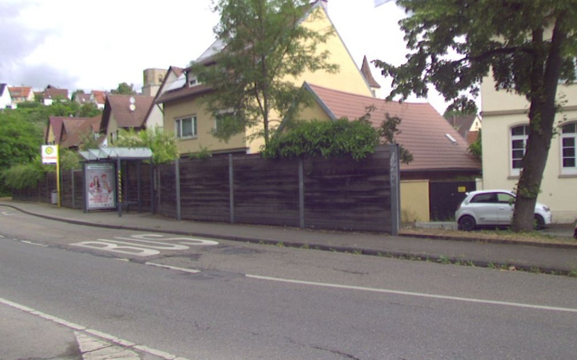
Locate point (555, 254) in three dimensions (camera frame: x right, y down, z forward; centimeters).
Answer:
(459, 125, 986)

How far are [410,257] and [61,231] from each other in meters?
13.2

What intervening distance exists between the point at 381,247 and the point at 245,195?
6.42 m

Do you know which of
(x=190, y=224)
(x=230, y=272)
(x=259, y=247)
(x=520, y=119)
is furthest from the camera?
(x=520, y=119)

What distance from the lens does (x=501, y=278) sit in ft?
27.9

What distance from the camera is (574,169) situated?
77.4 ft

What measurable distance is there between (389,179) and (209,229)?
5.76 meters

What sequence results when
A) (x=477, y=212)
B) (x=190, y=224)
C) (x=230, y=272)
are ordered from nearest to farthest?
(x=230, y=272) → (x=190, y=224) → (x=477, y=212)

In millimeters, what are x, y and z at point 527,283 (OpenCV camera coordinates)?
(3349, 1414, 8026)

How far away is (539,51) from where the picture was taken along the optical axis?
46.9 ft

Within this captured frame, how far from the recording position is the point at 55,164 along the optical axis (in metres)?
32.3

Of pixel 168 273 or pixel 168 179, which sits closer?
pixel 168 273

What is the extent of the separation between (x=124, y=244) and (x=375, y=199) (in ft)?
21.1

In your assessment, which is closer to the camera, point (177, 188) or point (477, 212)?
point (177, 188)

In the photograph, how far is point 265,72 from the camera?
55.8ft

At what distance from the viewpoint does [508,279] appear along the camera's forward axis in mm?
8390

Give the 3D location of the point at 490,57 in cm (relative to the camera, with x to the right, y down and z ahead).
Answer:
(513, -304, 1461)

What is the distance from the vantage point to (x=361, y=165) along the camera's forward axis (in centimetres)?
1389

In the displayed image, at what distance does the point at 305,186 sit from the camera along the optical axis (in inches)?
603

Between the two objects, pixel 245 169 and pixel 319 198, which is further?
pixel 245 169

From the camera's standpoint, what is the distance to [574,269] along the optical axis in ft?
27.7

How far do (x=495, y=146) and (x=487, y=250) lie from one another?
15.1 metres

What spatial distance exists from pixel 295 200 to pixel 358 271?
6.21 meters
